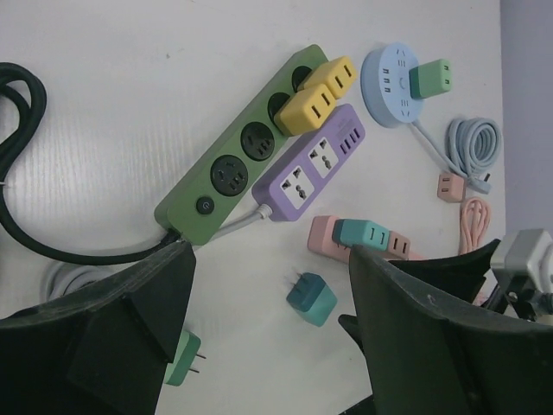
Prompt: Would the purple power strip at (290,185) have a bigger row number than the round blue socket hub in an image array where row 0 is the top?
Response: Yes.

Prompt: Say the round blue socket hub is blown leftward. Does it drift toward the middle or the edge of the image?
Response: The middle.

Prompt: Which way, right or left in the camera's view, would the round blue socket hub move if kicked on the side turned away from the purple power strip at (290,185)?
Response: Left.

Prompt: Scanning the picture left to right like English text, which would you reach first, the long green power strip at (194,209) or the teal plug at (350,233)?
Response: The long green power strip.

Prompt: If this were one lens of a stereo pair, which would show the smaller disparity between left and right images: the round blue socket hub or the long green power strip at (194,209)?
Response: The round blue socket hub.

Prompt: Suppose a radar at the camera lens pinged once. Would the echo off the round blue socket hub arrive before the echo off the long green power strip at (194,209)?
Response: No.

